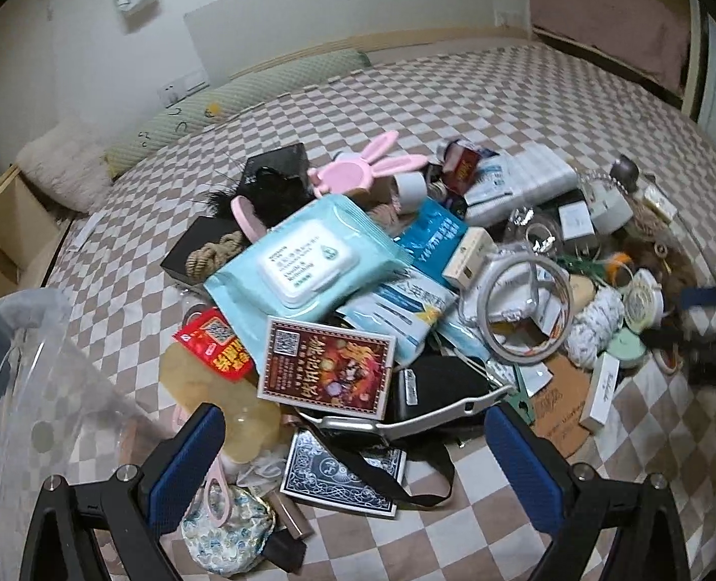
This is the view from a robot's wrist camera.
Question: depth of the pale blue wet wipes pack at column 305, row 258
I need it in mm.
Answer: 238

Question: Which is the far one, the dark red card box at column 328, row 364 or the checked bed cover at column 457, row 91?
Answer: checked bed cover

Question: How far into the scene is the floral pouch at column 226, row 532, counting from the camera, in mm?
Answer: 173

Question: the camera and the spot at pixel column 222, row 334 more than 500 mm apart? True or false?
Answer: False

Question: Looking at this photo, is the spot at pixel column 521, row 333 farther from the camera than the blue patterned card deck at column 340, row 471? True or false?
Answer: True

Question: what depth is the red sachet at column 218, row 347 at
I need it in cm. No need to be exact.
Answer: 23

